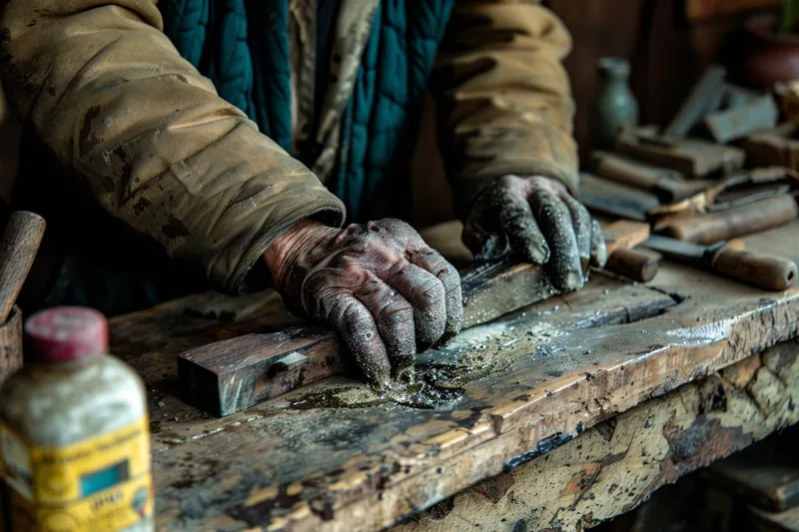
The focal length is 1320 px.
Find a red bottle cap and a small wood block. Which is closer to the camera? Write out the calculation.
Red bottle cap: pixel (65, 334), depth ≈ 72.3 cm
Small wood block: pixel (685, 156), depth ≈ 153.6 cm
Compare the depths: 72.3 < 153.6
Answer: red bottle cap
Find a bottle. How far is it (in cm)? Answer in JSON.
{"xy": [612, 104], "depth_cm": 168.6}
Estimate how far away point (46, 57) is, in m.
1.03
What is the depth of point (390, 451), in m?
0.88
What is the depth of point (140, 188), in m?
1.01
